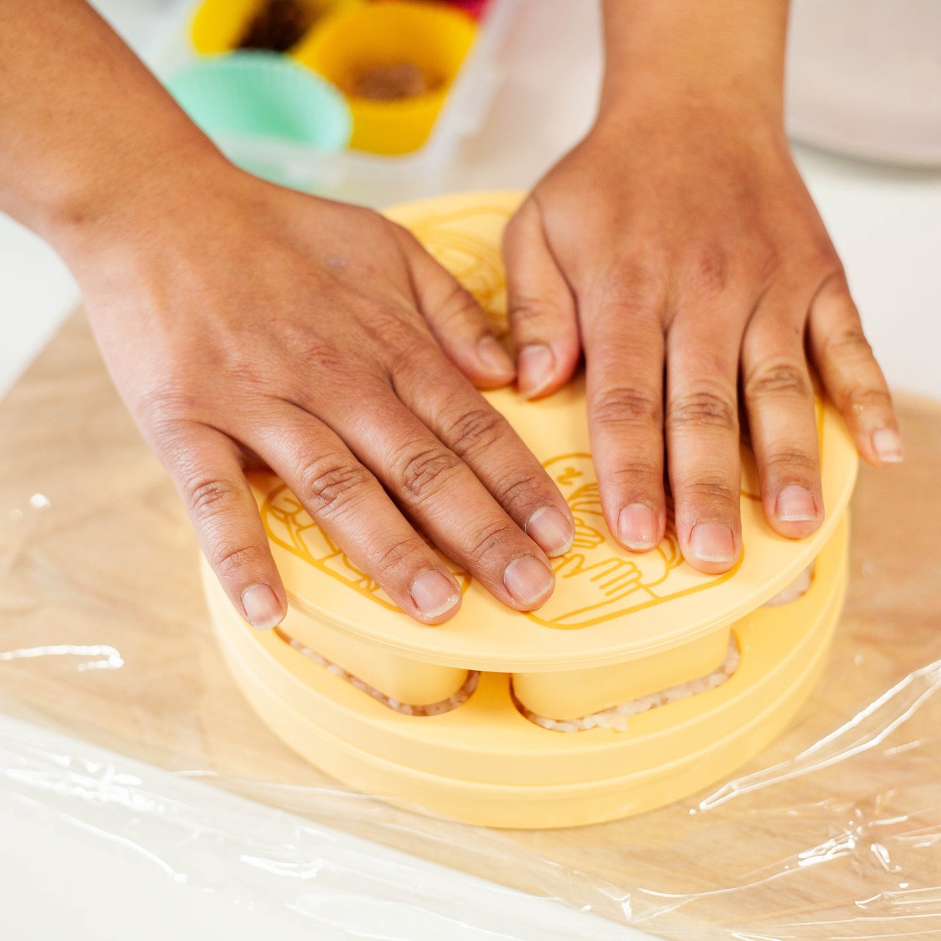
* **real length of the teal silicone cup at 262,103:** 0.075 m.
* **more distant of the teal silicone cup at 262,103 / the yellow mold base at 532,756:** The teal silicone cup.
